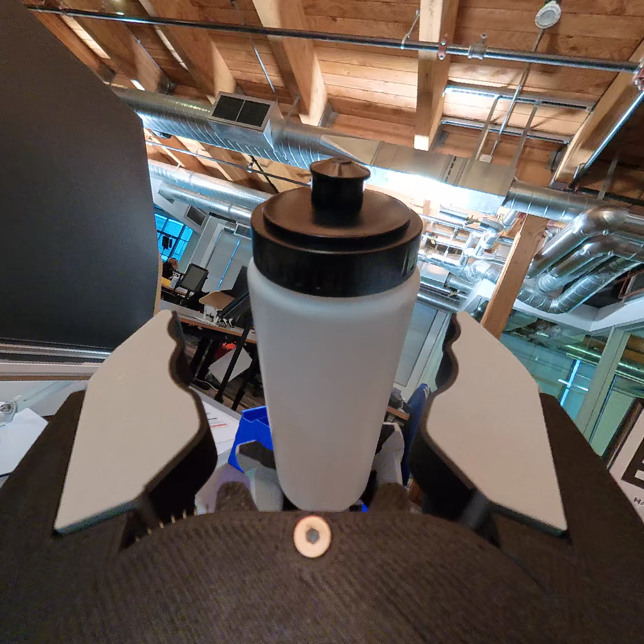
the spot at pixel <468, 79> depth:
103.1 inches
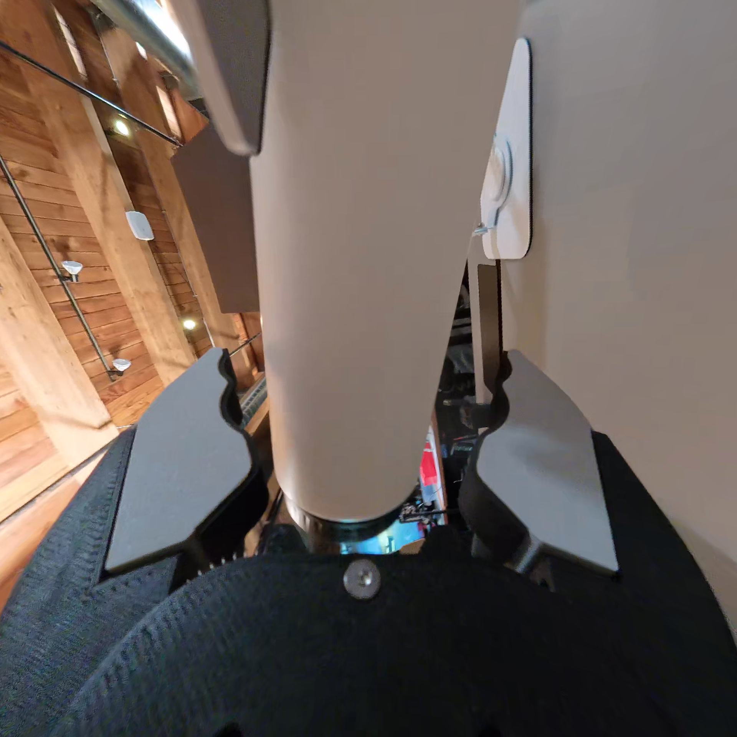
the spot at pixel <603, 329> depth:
11.1 inches
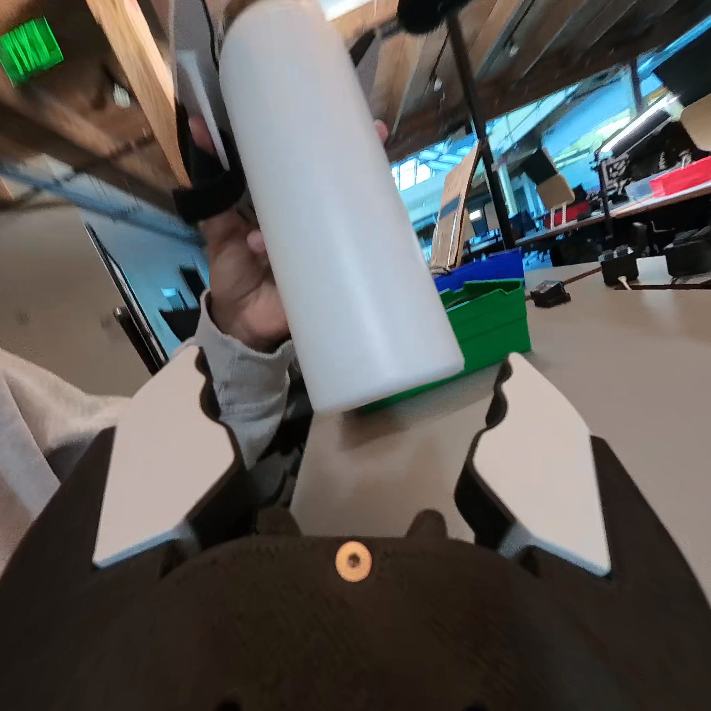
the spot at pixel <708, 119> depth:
51.8 inches
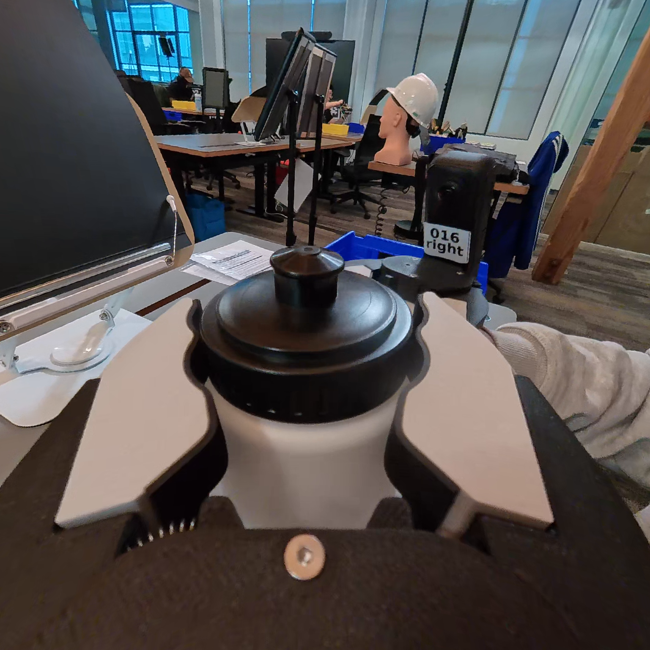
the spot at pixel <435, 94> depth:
63.7 inches
